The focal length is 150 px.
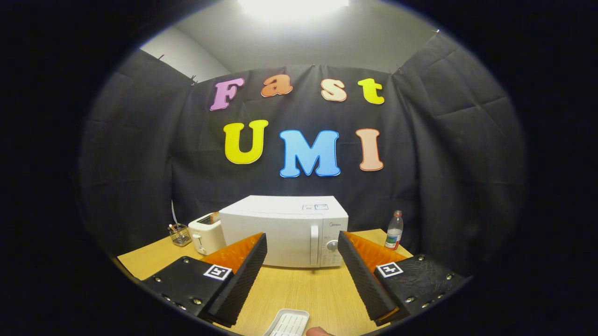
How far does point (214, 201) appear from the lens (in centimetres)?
85.0

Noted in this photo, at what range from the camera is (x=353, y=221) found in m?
0.79

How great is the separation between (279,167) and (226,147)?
1.263 ft

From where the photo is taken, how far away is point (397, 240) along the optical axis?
410 mm

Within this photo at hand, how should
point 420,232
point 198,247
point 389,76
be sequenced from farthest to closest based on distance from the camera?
point 389,76
point 420,232
point 198,247

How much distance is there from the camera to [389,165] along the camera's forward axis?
803 mm

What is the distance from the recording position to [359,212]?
79.7cm

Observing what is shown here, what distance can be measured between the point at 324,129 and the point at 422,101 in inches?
26.69

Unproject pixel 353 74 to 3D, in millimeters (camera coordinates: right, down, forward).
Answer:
(376, -858, 871)

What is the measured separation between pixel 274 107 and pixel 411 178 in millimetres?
992

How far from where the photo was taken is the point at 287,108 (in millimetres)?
880

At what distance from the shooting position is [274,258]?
396mm

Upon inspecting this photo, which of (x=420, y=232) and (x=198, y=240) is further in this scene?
(x=420, y=232)

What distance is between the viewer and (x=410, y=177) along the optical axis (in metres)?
0.75

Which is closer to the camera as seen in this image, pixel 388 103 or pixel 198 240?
pixel 198 240

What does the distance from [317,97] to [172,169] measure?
1.18 meters

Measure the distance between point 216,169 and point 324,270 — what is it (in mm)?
870

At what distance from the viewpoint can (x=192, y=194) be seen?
839 mm

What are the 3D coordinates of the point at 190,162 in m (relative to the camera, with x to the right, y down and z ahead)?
(-0.778, -0.091, 0.843)

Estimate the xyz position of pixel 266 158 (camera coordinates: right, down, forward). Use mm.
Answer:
(-211, -102, 867)

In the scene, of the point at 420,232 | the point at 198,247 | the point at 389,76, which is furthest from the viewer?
the point at 389,76

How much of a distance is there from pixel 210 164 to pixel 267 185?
41.6cm

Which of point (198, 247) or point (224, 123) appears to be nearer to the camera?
point (198, 247)
